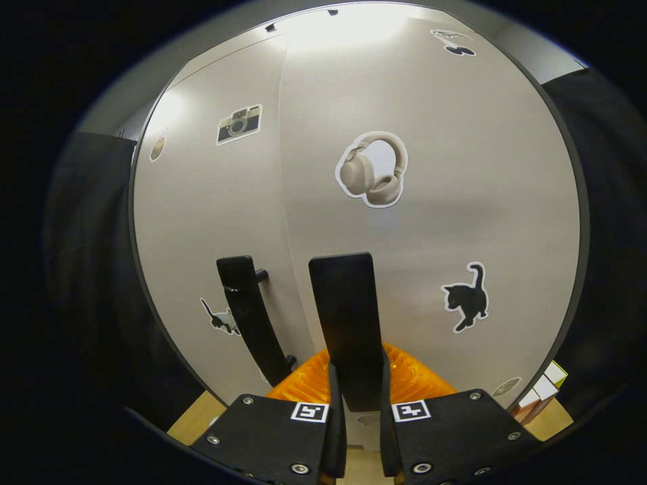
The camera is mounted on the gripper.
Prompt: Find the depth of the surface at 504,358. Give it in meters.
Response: About 0.124 meters

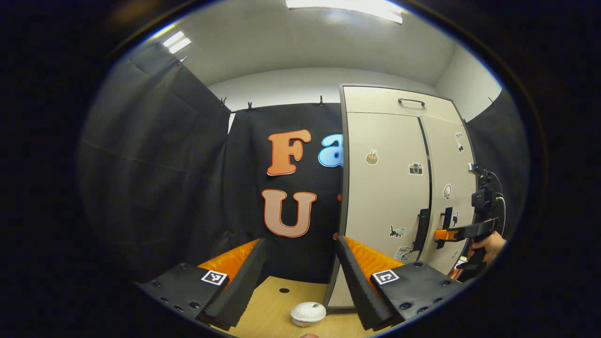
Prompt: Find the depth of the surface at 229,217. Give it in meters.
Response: About 0.797 meters

